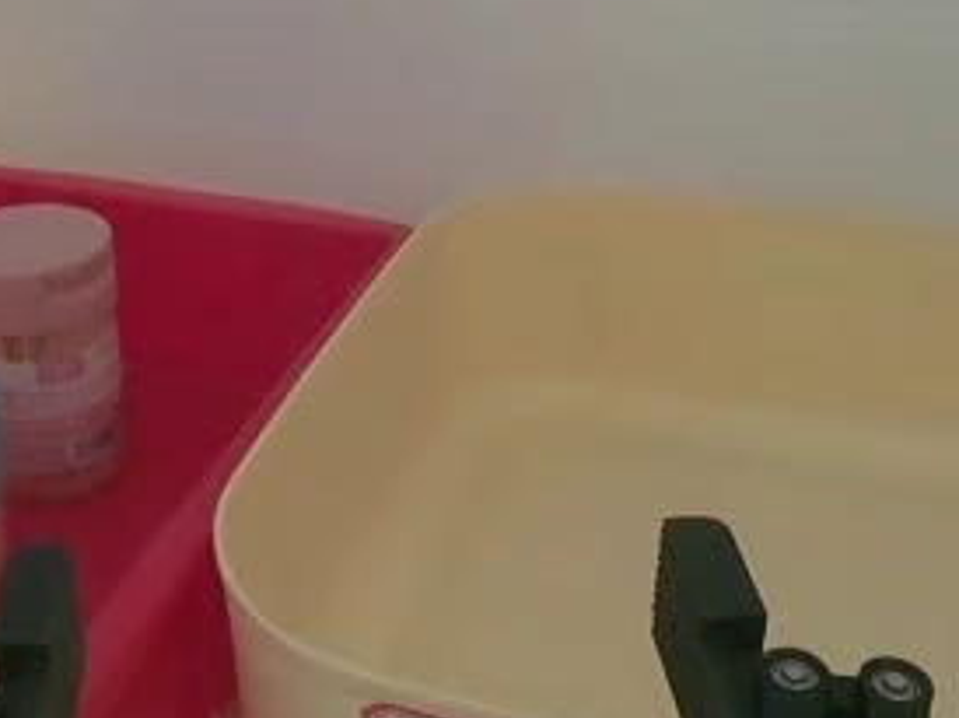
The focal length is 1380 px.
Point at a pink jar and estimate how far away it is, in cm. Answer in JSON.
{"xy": [29, 281], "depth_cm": 38.4}
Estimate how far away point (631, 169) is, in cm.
49.0
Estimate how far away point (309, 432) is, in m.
0.34
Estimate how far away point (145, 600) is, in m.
0.28
